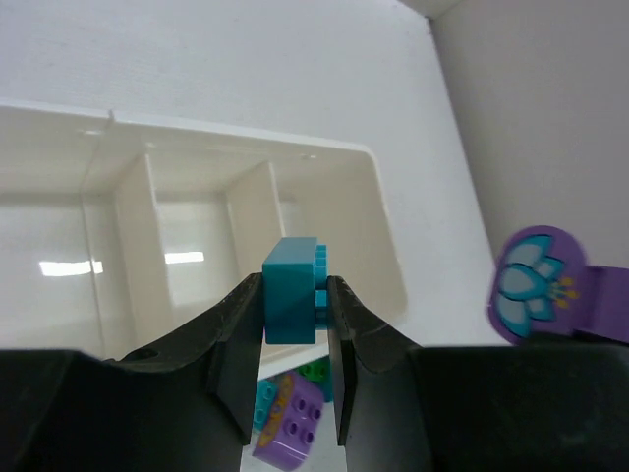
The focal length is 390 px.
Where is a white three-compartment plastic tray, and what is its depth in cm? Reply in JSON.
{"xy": [136, 216], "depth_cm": 23.0}
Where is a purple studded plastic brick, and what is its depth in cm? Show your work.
Pixel: (287, 437)
Endpoints: (270, 414), (316, 431)
Size in pixels = √((316 − 270)² + (431 − 414)²) = 49 px
Actual size ≈ 3.5 cm
Depth = focal length × actual size / size in pixels = 390 × 3.5 / 49 = 27.9 cm
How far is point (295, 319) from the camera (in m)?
0.14
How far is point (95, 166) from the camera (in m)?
0.22
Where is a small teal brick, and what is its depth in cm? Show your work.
Pixel: (267, 388)
Endpoints: (257, 429), (269, 382)
Size in pixels = √((269 − 257)² + (429 − 382)²) = 49 px
Actual size ≈ 3.2 cm
Depth = focal length × actual size / size in pixels = 390 × 3.2 / 49 = 25.5 cm
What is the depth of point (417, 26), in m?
0.65
